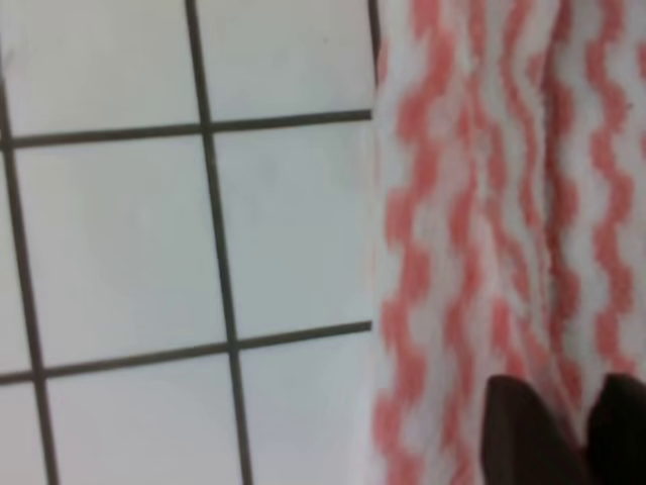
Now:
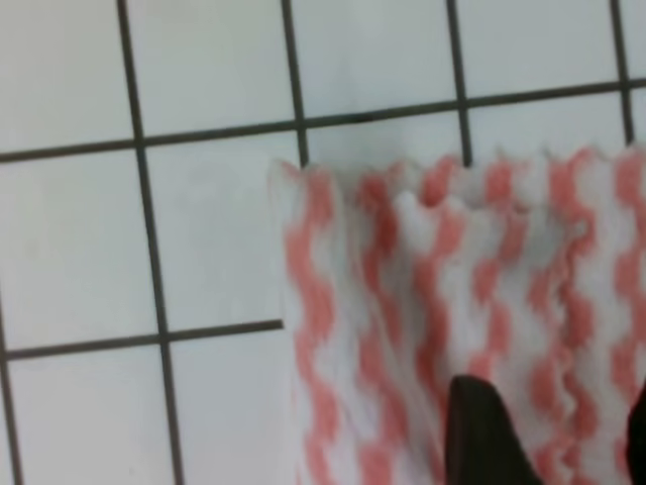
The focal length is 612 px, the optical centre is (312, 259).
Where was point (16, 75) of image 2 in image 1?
out of view
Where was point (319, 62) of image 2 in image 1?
out of view
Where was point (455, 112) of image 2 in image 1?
out of view
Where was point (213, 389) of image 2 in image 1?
out of view
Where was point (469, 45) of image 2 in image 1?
out of view
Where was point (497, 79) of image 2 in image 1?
out of view
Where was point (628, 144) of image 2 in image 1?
out of view
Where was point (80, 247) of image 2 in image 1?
out of view
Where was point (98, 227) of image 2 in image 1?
out of view
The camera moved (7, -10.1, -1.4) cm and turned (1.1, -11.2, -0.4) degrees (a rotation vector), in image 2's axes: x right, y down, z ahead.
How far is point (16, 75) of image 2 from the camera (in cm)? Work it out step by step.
Same point in image 1: out of view, so can't triangulate
Depth by eye ≈ 15.0 cm
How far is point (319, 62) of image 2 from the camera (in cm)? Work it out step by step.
Same point in image 1: out of view, so can't triangulate
Depth by eye ≈ 15.1 cm
